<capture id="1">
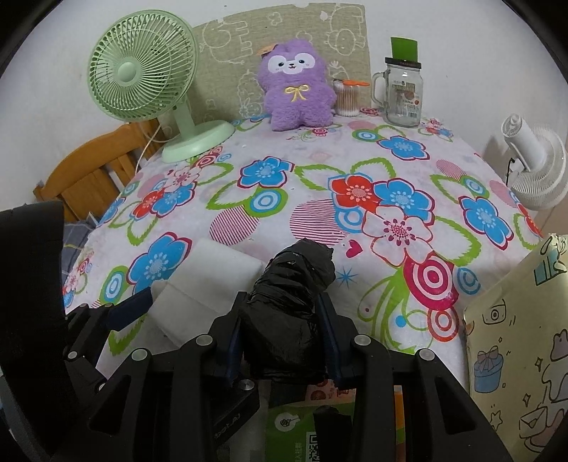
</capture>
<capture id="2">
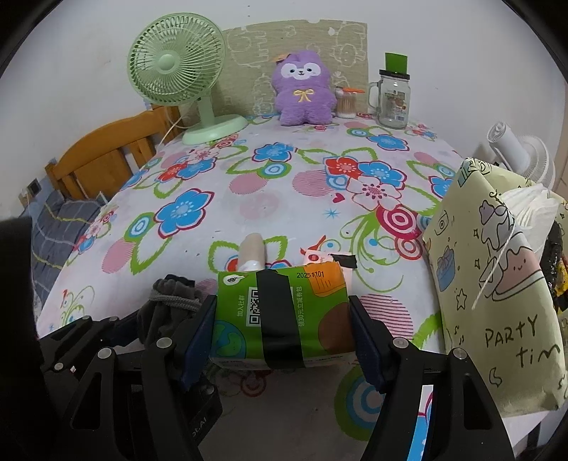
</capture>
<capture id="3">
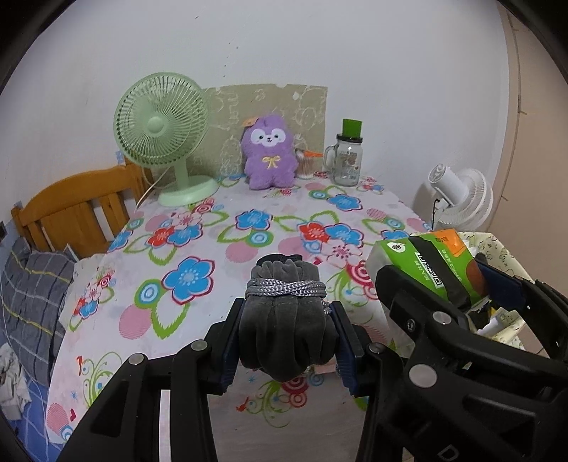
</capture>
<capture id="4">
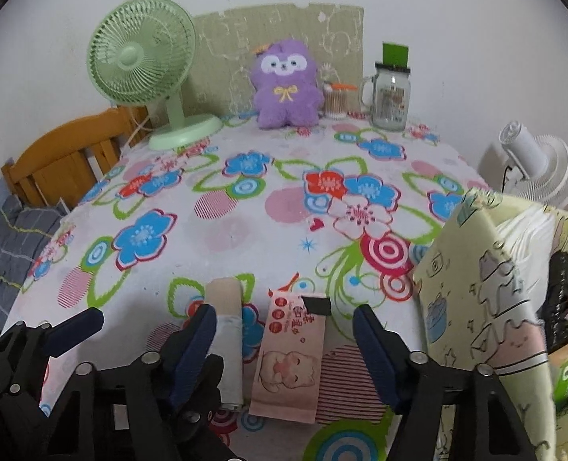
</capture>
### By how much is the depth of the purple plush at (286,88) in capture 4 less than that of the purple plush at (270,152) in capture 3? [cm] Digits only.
9.9

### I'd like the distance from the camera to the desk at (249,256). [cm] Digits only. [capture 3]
33.8

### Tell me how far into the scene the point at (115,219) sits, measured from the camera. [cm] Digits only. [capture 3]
60.3

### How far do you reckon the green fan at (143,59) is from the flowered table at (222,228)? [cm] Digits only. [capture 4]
32.3

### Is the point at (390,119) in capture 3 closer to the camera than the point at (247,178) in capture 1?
No

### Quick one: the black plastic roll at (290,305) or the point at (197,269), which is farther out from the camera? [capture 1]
point at (197,269)

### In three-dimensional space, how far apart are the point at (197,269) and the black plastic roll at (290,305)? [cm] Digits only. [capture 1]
7.8

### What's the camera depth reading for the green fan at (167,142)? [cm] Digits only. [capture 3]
35.7

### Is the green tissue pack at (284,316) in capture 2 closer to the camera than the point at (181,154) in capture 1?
Yes

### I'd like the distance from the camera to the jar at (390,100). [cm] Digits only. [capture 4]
39.5

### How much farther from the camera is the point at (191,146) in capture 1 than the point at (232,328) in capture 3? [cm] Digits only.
28.1

